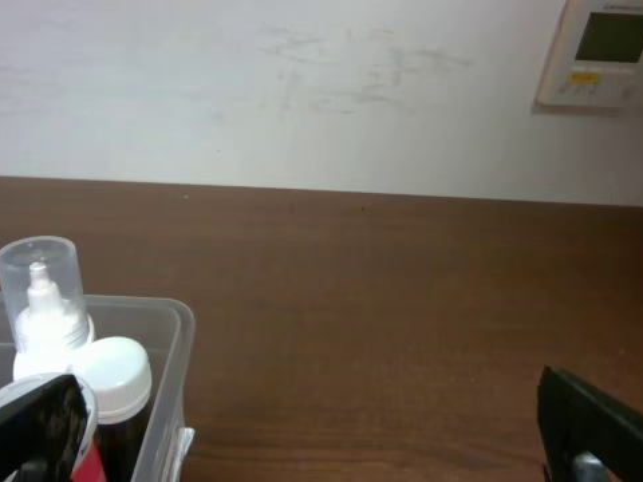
What's the camera depth reading for the spot at pixel (399,268)?
=> roughly 0.458 m
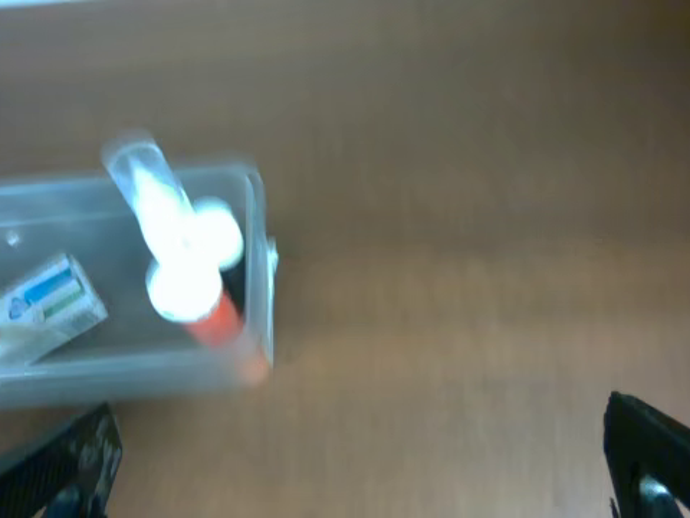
What's the camera depth reading for the spot at pixel (226,183)?
=> roughly 0.310 m
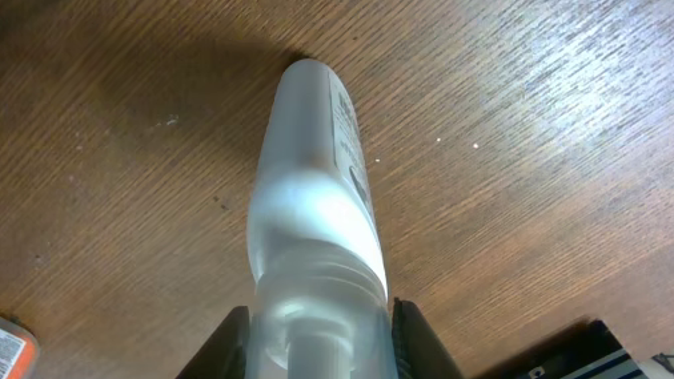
What's the camera depth reading for the spot at pixel (269,73)?
=> roughly 0.172 m
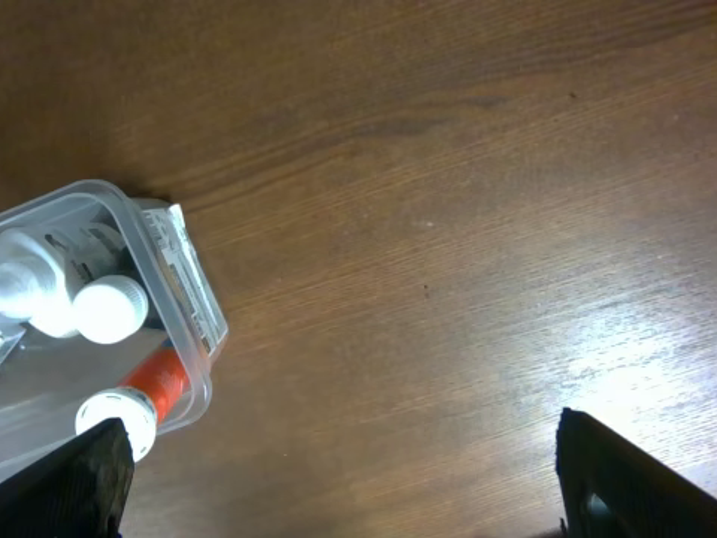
What's the camera depth reading for the spot at pixel (199,242)?
=> roughly 0.325 m
